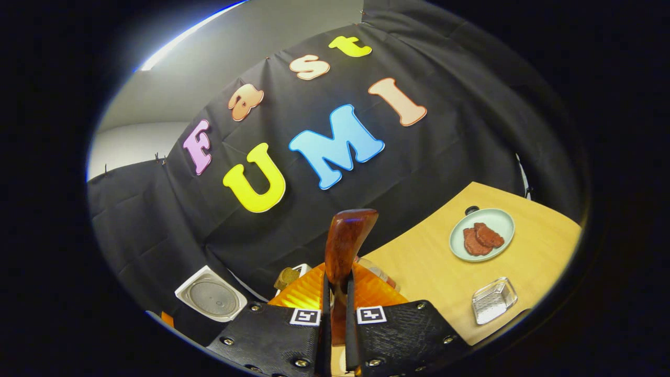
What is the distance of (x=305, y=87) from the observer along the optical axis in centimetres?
67.7

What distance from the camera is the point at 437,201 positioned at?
2.266 feet

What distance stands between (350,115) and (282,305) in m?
0.770

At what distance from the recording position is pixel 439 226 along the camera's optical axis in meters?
0.520

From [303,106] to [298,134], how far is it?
0.555 feet

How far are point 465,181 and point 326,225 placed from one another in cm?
73.4

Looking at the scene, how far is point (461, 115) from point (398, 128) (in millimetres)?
363

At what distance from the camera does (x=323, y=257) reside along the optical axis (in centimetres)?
81.2

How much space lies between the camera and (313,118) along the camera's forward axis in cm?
70.1

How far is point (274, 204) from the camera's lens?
774 mm

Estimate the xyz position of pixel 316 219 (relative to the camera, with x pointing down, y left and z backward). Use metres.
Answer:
(0.149, 0.090, -0.776)

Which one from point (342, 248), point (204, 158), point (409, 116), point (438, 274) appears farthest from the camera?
point (204, 158)

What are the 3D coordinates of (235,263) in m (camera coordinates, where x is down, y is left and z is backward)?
(0.509, 0.626, -0.819)

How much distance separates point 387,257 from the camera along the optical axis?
0.573 meters

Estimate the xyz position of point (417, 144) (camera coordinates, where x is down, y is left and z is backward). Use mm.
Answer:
(-238, -363, -660)

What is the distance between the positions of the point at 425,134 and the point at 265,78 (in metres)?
0.914

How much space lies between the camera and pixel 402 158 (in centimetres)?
68.4

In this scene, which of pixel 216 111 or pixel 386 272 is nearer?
pixel 386 272

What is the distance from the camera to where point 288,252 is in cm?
81.6

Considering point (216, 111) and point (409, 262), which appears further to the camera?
point (216, 111)

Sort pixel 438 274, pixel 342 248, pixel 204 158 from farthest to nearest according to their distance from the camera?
pixel 204 158 → pixel 438 274 → pixel 342 248

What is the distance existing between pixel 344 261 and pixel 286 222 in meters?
0.744
